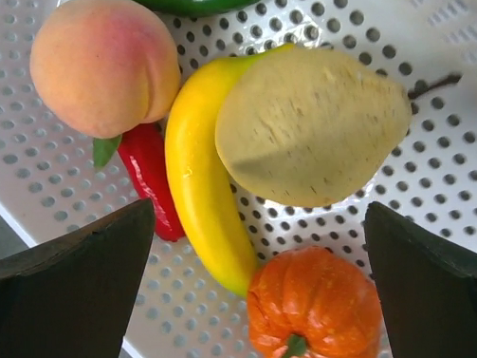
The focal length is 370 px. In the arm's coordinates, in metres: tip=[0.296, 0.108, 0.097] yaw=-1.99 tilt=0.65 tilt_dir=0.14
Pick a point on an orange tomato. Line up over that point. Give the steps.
Orange tomato: at (315, 313)
Where the gripper would land: (275, 192)
Offset right in the image ~ 0.017 m
Offset up in the image ~ -0.071 m
Image right, in the arm's axes = (cos(yaw), sin(yaw)) = (cos(-1.99), sin(-1.99)) = (-0.407, -0.913)
Image up, in the arm's axes = (-sin(yaw), cos(yaw)) = (0.913, -0.407)
Move = offset right * image right + offset up * image up = 0.017 * (-0.407, -0.913) + (-0.071) * (0.913, -0.407) = (-0.072, 0.013) m
New position = tip + move = (0.296, 0.108) + (-0.072, 0.013) = (0.224, 0.121) m
Length of the move = sqrt((-0.072)**2 + 0.013**2) = 0.073 m
Lined up before moving (within 0.02 m)? 0.073 >= 0.02, so no
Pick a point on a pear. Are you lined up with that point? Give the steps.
Pear: at (310, 128)
Where the gripper would land: (275, 192)
Offset right in the image ~ 0.016 m
Offset up in the image ~ 0.031 m
Image right, in the arm's axes = (cos(yaw), sin(yaw)) = (cos(-1.99), sin(-1.99)) = (-0.407, -0.913)
Image up, in the arm's axes = (-sin(yaw), cos(yaw)) = (0.913, -0.407)
Move = offset right * image right + offset up * image up = 0.016 * (-0.407, -0.913) + 0.031 * (0.913, -0.407) = (0.022, -0.027) m
New position = tip + move = (0.296, 0.108) + (0.022, -0.027) = (0.318, 0.081) m
Length of the move = sqrt(0.022**2 + (-0.027)**2) = 0.035 m
Lined up (within 0.02 m)? 0.035 >= 0.02, so no
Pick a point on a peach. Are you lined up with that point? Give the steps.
Peach: at (101, 62)
Where the gripper would land: (275, 192)
Offset right in the image ~ -0.084 m
Offset up in the image ~ 0.056 m
Image right, in the arm's axes = (cos(yaw), sin(yaw)) = (cos(-1.99), sin(-1.99)) = (-0.407, -0.913)
Image up, in the arm's axes = (-sin(yaw), cos(yaw)) = (0.913, -0.407)
Move = offset right * image right + offset up * image up = -0.084 * (-0.407, -0.913) + 0.056 * (0.913, -0.407) = (0.085, 0.054) m
New position = tip + move = (0.296, 0.108) + (0.085, 0.054) = (0.381, 0.162) m
Length of the move = sqrt(0.085**2 + 0.054**2) = 0.101 m
Lined up (within 0.02 m)? 0.101 >= 0.02, so no
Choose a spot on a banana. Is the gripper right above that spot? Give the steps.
Banana: at (196, 185)
Where the gripper would land: (275, 192)
Offset right in the image ~ -0.060 m
Offset up in the image ~ -0.016 m
Image right, in the arm's axes = (cos(yaw), sin(yaw)) = (cos(-1.99), sin(-1.99)) = (-0.407, -0.913)
Image up, in the arm's axes = (-sin(yaw), cos(yaw)) = (0.913, -0.407)
Move = offset right * image right + offset up * image up = -0.060 * (-0.407, -0.913) + (-0.016) * (0.913, -0.407) = (0.010, 0.061) m
New position = tip + move = (0.296, 0.108) + (0.010, 0.061) = (0.306, 0.169) m
Length of the move = sqrt(0.010**2 + 0.061**2) = 0.062 m
Lined up (within 0.02 m)? 0.062 >= 0.02, so no
